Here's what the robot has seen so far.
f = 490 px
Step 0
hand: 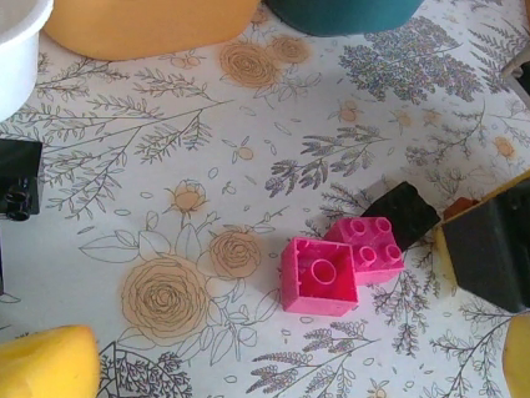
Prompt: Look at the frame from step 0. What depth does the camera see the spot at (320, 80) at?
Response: 344 mm

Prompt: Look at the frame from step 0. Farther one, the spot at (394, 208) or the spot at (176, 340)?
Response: the spot at (394, 208)

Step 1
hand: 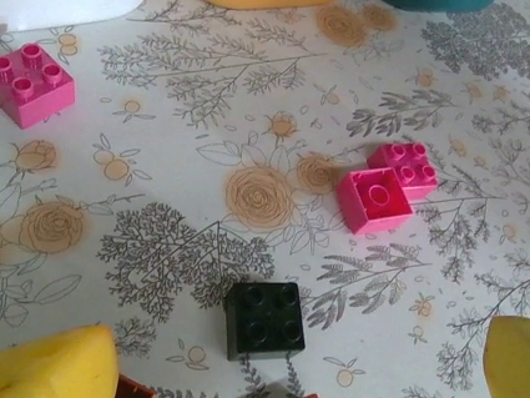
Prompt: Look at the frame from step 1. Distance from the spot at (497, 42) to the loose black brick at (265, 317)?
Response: 353 mm

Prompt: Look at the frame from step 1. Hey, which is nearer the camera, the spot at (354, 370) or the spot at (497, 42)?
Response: the spot at (354, 370)

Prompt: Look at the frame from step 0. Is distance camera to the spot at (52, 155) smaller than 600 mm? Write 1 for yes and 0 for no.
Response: 1

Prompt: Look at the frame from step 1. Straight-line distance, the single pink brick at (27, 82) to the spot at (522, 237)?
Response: 311 mm

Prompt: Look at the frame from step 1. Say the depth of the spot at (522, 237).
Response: 319 mm

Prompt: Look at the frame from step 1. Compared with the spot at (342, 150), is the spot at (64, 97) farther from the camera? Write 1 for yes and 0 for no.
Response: 0

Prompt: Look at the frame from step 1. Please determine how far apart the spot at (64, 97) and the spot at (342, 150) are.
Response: 165 mm

